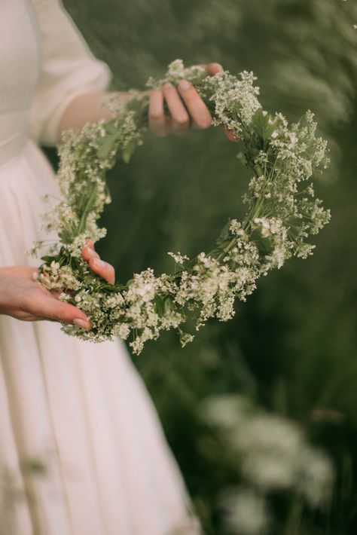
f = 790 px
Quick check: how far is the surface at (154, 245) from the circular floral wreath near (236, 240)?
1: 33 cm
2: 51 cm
1: 33 cm
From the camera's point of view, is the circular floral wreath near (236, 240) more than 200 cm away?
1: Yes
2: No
2: No
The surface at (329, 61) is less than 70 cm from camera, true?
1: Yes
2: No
2: No
